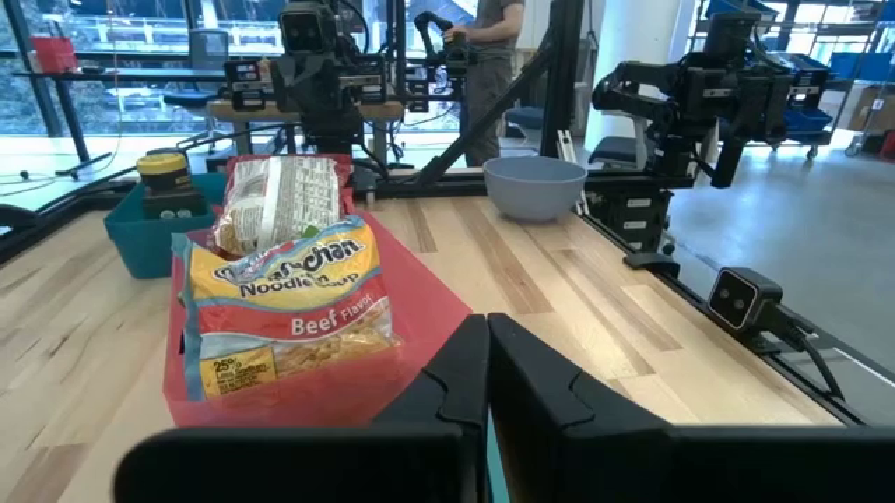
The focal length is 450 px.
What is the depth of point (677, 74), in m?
0.776
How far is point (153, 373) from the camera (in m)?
0.344
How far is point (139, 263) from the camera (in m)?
0.471
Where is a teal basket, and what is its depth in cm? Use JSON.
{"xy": [137, 235], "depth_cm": 45.7}
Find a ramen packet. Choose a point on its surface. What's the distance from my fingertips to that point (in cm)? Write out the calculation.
Where the fingertips would meet: pixel (492, 335), depth ≈ 11.0 cm
Ramen packet: pixel (287, 306), depth ≈ 25.2 cm
Ahead = object depth − fingertip depth = 25.2 − 11.0 = 14.2 cm
Right of the fingertips ≈ -10.1 cm
Down from the fingertips ≈ 0.9 cm
Distance = √(ahead² + right² + down²) = √(14.2² + (-10.1)² + 0.9²) = 17.4 cm
